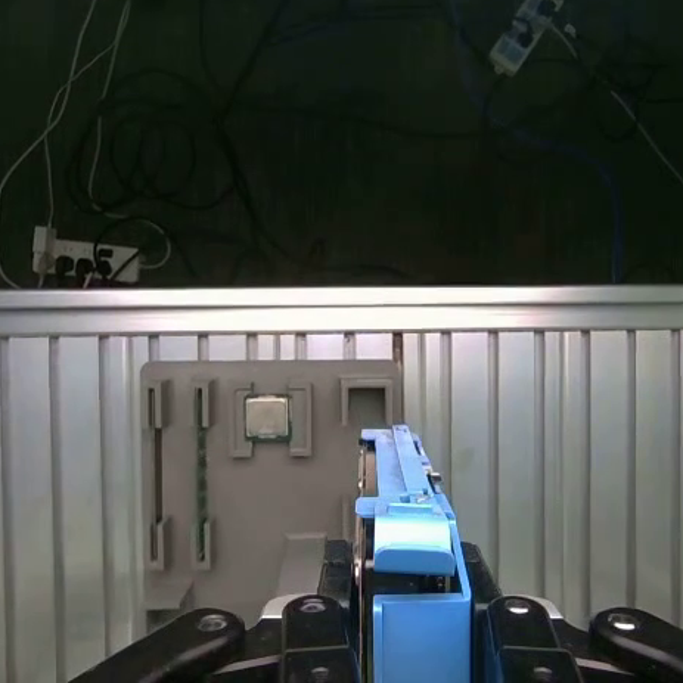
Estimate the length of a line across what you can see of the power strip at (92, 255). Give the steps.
True span ≈ 22.2 cm
Endpoints: (33, 249), (139, 261)
Span in the image = √((139 - 33)² + (261 - 249)²) = 107 px
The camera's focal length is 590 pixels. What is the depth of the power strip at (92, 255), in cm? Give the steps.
Depth = focal length × true span / span in the image = 590 × 22.2 / 107 = 122.4 cm
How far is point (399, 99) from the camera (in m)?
1.295
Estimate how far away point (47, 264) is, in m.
1.260
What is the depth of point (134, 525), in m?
0.475
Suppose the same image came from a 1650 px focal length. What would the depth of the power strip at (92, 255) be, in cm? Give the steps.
Depth = focal length × true span / span in the image = 1650 × 22.2 / 107 = 342.3 cm
